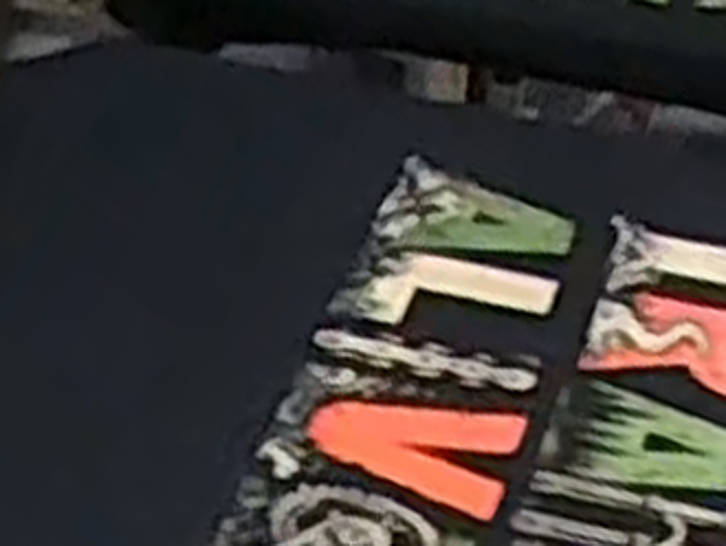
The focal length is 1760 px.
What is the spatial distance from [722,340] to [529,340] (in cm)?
8.5

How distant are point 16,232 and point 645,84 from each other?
1.139 ft

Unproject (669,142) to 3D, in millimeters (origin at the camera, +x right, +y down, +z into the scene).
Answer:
(171, -73, 976)

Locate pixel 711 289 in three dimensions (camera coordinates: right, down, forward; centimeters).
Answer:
(16.0, 0.8, 80.0)

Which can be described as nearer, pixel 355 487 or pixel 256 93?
pixel 355 487

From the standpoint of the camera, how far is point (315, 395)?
0.742 meters

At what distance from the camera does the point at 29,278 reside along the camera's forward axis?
2.976 feet

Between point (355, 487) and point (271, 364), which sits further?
point (271, 364)

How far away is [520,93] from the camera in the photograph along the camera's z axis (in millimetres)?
1016

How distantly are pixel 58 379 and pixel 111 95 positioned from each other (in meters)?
0.147

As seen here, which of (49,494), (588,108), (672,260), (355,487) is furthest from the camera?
(588,108)

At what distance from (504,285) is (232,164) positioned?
19.1 cm

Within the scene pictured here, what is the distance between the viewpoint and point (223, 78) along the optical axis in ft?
3.067

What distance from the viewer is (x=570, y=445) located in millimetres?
717

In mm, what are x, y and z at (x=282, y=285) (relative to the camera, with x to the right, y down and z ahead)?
(-41, 6, 920)

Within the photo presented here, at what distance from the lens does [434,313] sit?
2.566ft

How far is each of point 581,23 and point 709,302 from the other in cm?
24.1

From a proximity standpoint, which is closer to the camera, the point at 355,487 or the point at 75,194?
the point at 355,487

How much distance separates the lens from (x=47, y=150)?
0.909 meters

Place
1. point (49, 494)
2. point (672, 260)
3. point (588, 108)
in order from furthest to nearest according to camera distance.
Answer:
point (588, 108)
point (49, 494)
point (672, 260)

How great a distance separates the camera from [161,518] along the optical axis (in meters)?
0.901

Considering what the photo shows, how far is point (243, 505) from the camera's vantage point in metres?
0.685

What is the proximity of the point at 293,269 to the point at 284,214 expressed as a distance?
0.095ft
